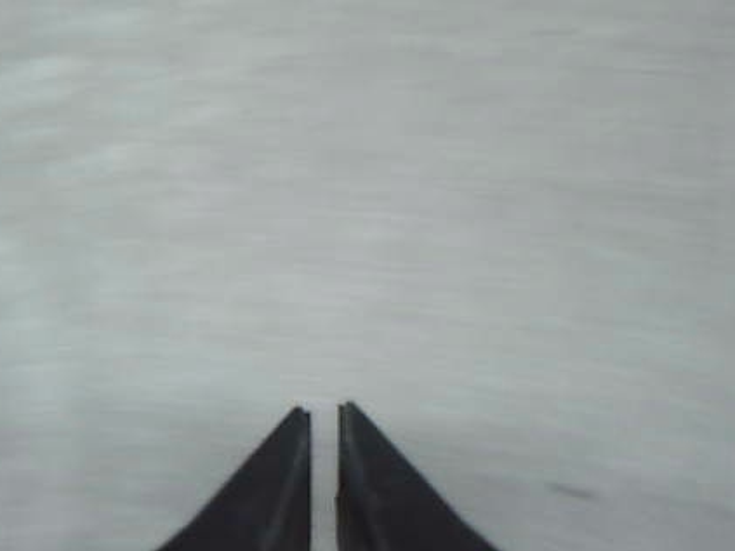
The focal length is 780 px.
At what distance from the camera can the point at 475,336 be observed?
292 mm

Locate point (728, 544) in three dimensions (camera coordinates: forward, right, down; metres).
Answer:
(0.250, 0.109, 0.081)

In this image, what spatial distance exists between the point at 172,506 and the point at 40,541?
0.133 ft

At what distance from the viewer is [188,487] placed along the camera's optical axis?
0.829ft

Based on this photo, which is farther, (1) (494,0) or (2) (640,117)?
(1) (494,0)

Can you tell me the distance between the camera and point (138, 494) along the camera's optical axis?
0.251 metres

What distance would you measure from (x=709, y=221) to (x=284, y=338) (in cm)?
18.2

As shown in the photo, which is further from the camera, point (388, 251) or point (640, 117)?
point (640, 117)

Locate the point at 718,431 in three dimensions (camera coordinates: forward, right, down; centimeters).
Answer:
(27.3, 11.7, 5.2)

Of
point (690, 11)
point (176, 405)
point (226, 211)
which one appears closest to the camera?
point (176, 405)

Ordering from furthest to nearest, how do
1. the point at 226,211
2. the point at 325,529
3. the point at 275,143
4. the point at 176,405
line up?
the point at 275,143, the point at 226,211, the point at 176,405, the point at 325,529

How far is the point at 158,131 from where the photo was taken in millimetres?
355

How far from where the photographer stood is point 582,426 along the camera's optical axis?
0.272 m

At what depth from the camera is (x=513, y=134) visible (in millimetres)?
361

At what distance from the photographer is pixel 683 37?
0.408 meters

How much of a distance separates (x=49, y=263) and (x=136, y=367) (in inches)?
2.50

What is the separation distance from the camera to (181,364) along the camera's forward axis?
281 mm

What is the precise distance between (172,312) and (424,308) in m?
0.095

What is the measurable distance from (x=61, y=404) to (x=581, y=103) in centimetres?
26.4

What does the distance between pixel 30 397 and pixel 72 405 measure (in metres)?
0.016

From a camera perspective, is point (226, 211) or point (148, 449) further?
point (226, 211)

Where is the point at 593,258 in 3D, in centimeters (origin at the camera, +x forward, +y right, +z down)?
(31.7, 8.9, -0.7)

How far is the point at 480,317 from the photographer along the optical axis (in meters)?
0.298
